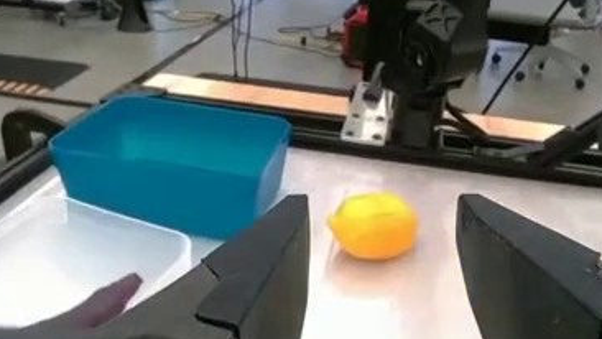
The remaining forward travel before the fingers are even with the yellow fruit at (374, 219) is 28.0 cm.
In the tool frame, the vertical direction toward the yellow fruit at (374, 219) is down.
